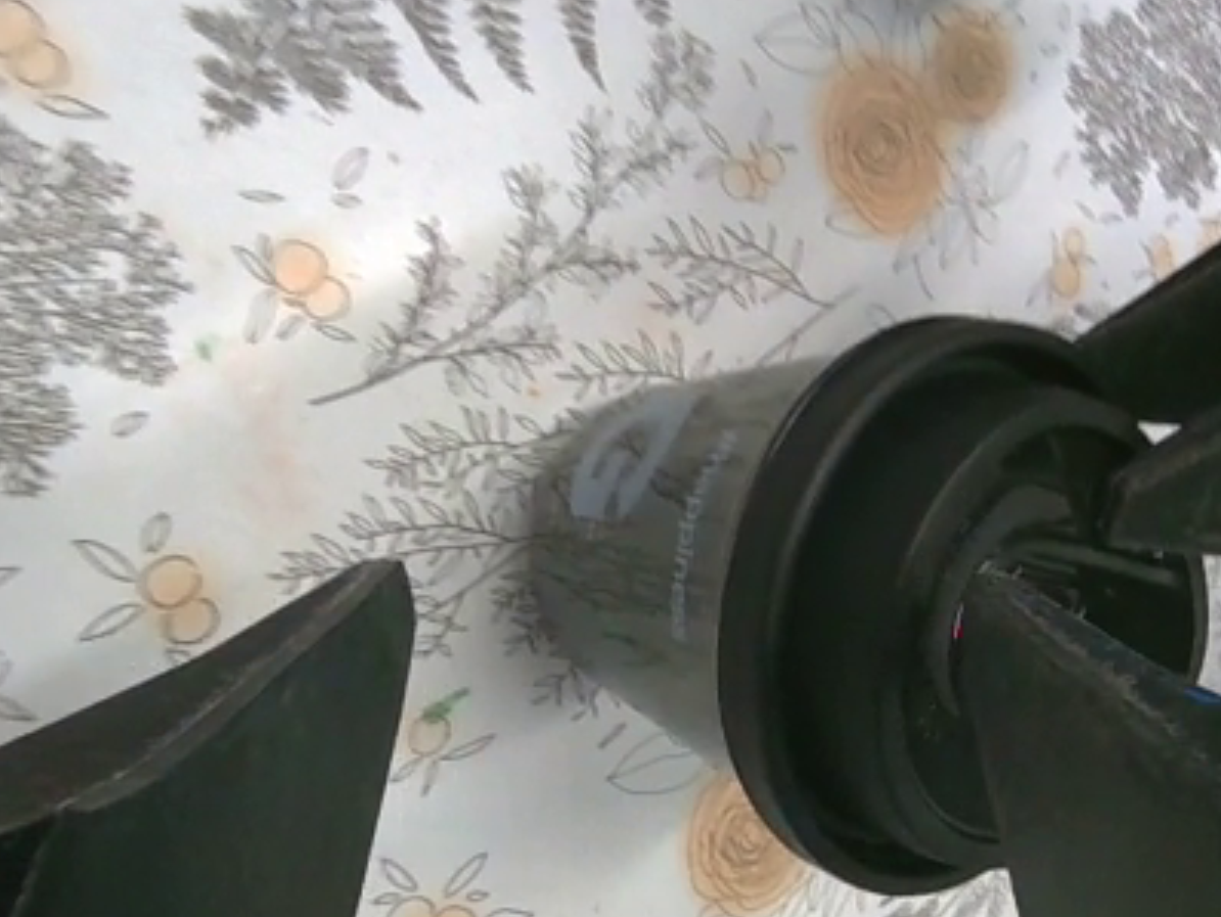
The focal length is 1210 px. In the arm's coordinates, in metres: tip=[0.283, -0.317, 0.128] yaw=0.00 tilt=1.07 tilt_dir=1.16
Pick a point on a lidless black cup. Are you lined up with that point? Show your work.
Lidless black cup: pixel (762, 541)
Where the gripper would land, going straight down: (376, 569)
Error right in the image ≈ 0.016 m
Error up in the image ≈ 0.007 m
Image right, in the arm's axes = (cos(yaw), sin(yaw)) = (cos(0.00), sin(0.00)) = (1.000, 0.000)
Image up, in the arm's axes = (-sin(yaw), cos(yaw)) = (0.000, 1.000)
Move = error right * image right + error up * image up = 0.016 * (1.000, 0.000) + 0.007 * (0.000, 1.000) = (0.016, 0.007) m
Target = tip + move = (0.283, -0.317) + (0.016, 0.007) = (0.299, -0.310) m
Distance to move = sqrt(0.016^2 + 0.007^2) = 0.017 m
Lined up (within 0.02 m)? 0.017 < 0.02, so yes
